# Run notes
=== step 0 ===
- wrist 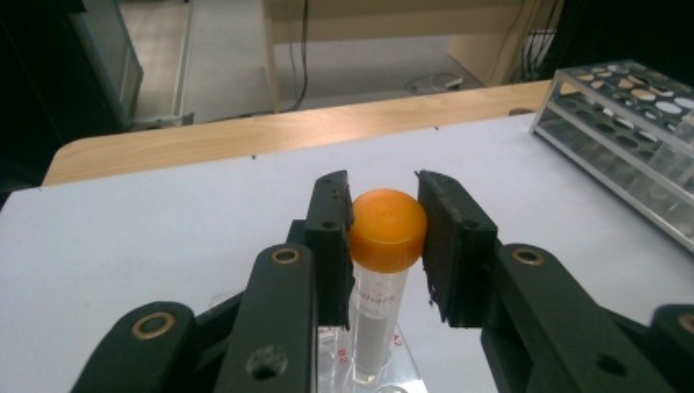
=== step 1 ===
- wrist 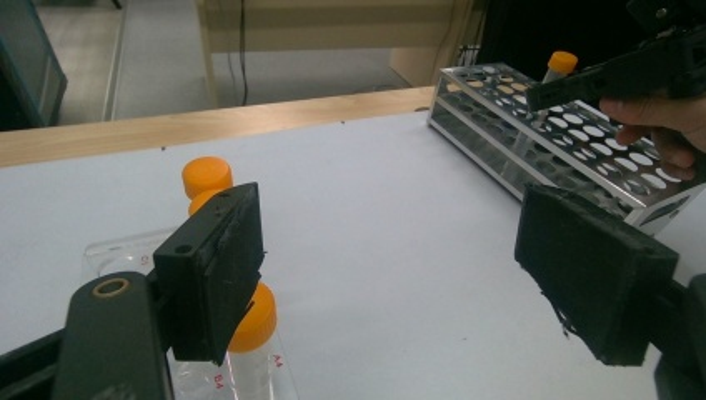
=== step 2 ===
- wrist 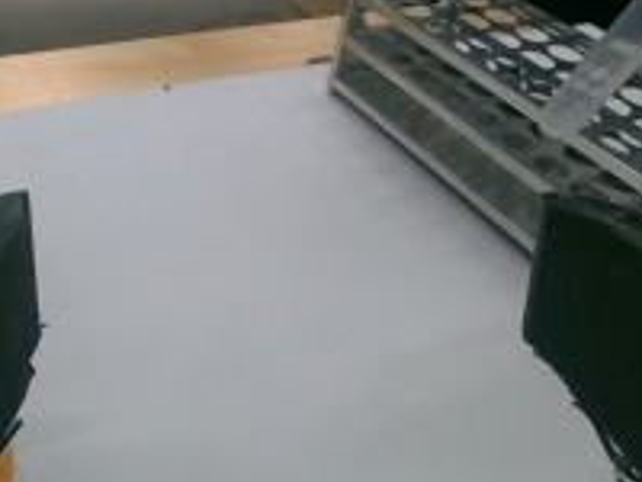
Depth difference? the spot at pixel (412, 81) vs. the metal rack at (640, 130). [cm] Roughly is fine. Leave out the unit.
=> 6
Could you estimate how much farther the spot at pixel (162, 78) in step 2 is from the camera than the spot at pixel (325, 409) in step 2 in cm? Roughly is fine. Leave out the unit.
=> 20
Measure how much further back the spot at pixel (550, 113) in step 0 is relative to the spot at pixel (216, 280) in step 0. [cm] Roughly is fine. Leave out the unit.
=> 13
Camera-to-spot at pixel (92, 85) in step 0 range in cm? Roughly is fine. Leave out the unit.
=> 114
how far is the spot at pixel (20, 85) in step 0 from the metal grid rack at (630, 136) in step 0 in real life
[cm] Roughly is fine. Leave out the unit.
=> 132
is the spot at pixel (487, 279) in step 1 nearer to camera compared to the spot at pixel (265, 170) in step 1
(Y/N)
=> Y
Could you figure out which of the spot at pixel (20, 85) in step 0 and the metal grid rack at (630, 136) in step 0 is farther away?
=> spot at pixel (20, 85) in step 0
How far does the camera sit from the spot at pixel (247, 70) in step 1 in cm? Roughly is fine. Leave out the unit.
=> 210
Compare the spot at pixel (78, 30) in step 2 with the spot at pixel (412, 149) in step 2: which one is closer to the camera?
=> spot at pixel (412, 149) in step 2
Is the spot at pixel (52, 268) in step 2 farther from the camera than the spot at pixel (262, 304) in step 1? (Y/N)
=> Y
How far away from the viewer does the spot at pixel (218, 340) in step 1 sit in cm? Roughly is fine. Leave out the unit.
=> 7
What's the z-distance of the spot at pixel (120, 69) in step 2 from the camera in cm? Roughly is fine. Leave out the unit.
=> 48
